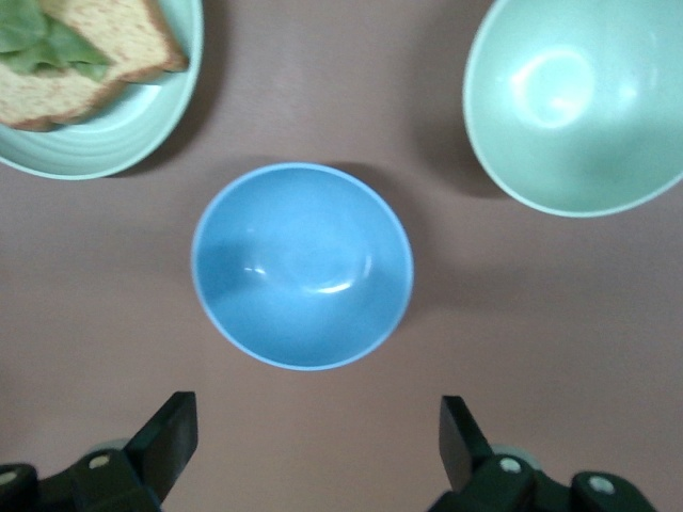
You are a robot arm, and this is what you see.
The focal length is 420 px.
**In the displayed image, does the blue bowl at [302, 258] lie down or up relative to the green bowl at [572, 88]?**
down

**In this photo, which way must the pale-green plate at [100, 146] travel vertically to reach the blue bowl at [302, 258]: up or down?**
down

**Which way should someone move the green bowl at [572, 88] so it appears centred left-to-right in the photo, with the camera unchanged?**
left

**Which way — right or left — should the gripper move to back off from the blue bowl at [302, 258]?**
right

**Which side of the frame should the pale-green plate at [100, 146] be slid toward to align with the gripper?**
right

